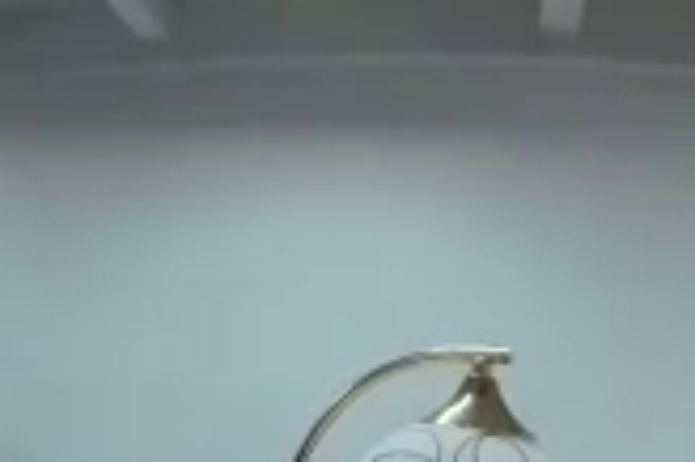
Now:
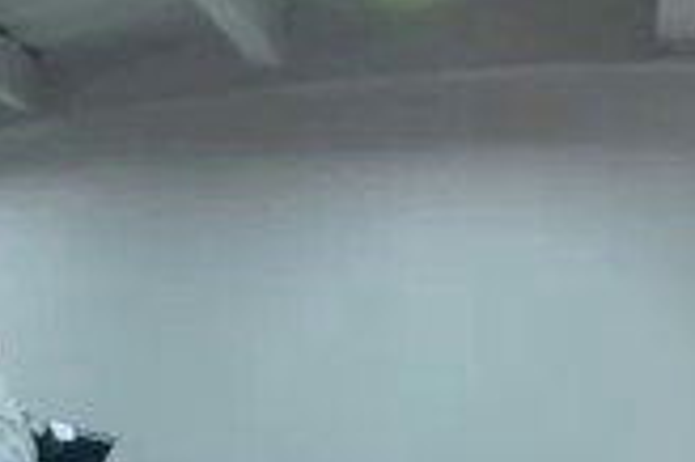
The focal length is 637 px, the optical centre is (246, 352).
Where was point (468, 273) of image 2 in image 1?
[342, 256]
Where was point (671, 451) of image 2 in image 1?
[536, 434]
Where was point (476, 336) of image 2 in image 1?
[349, 319]
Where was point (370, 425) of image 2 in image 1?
[243, 406]
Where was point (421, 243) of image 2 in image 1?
[297, 225]
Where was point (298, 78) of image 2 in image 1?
[181, 54]
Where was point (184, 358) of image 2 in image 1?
[57, 336]
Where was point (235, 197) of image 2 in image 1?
[113, 172]
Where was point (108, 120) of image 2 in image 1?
out of view
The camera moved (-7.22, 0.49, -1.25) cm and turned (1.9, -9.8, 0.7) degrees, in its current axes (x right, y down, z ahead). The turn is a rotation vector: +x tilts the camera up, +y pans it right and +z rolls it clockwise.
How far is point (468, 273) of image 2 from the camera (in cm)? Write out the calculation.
Match in image 1: (342, 256)
Lens distortion: too large to triangulate
Estimated depth ≈ 239.3 cm
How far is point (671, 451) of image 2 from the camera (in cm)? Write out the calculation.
Match in image 1: (536, 434)
Lens distortion: too large to triangulate
Estimated depth ≈ 197.2 cm
